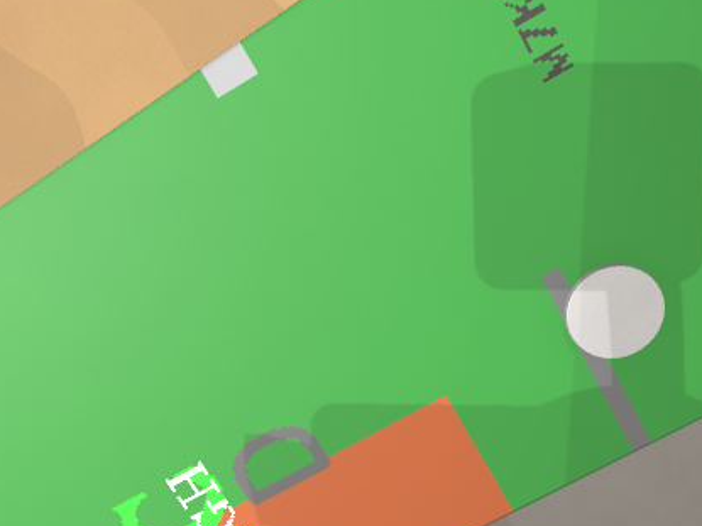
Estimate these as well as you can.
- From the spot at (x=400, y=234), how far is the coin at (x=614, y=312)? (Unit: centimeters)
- 5.0 cm
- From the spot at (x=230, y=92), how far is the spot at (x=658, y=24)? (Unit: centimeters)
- 8.7 cm
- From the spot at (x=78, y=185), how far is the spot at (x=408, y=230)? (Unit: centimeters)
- 7.1 cm
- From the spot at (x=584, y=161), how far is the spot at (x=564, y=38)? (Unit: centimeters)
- 2.6 cm
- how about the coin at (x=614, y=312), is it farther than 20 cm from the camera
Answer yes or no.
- no
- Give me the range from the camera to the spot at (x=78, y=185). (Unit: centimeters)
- 15.0 cm
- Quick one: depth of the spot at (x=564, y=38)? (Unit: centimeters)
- 15.0 cm
